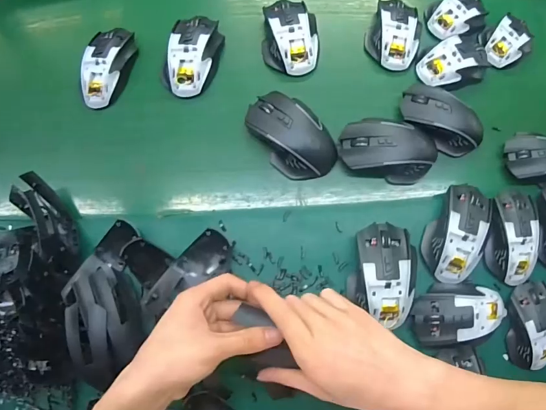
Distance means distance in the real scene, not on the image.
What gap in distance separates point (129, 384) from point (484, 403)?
0.282 metres

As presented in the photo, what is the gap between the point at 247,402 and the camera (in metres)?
0.403

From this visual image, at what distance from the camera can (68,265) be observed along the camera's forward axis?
405 mm

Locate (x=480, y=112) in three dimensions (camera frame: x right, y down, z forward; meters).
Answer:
(0.281, -0.126, 0.482)

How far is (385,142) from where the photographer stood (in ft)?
1.421

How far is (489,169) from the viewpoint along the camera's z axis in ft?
1.491

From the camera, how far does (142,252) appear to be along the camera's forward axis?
405mm

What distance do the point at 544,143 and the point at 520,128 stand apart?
0.054 meters

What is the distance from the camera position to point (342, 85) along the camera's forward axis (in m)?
0.490

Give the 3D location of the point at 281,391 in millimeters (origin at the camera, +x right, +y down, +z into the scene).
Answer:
(0, 201, 399)

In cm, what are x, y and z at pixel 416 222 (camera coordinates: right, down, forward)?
(16.8, 2.2, 45.0)

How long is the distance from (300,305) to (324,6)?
42.1cm

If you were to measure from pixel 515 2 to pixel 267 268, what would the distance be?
23.23 inches

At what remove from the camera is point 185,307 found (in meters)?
0.311

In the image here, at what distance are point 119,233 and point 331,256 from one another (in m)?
0.241

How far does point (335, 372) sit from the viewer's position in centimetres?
27.6

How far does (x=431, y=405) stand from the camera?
26.4cm
